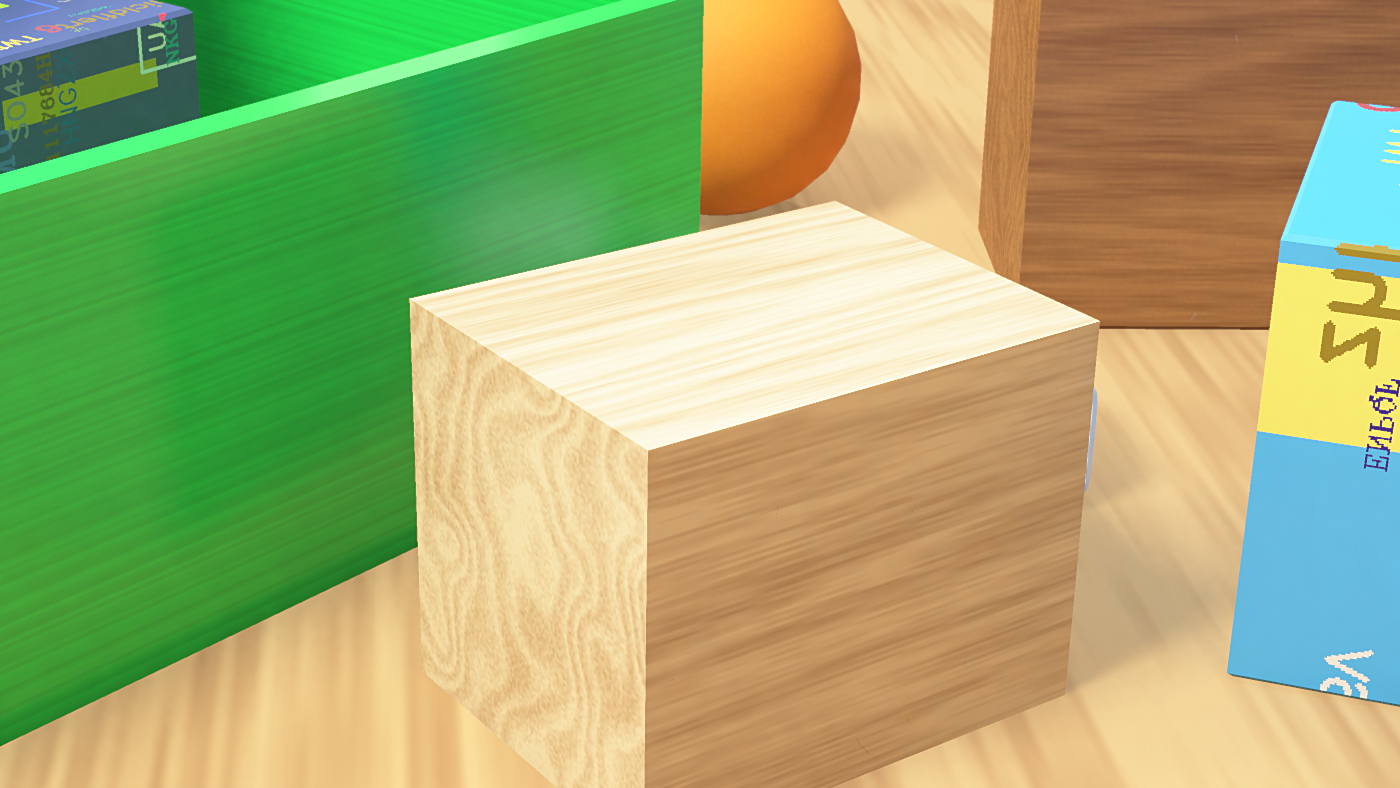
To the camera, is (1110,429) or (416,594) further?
(1110,429)

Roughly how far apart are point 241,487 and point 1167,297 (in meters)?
0.194

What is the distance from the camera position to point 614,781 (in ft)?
0.975

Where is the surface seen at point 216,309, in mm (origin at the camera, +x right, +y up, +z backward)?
(-66, 11, -325)

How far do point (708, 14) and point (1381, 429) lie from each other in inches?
7.89

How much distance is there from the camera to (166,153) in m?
0.311

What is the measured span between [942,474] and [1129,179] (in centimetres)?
15.6

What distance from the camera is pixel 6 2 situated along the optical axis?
39.2cm

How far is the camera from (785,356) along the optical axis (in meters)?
0.298

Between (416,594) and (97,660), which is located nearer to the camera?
(97,660)

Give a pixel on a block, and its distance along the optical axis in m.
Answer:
(748, 502), 0.285 m

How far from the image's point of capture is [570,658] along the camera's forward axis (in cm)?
30.0

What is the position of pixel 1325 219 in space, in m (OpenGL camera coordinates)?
(0.083, 0.023, -0.317)

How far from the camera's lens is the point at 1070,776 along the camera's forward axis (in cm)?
31.5

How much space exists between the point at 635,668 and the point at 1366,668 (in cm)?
11.0

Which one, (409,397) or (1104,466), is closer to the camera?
(409,397)

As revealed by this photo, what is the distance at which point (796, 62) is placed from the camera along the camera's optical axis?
0.481m

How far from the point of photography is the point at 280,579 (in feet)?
1.146
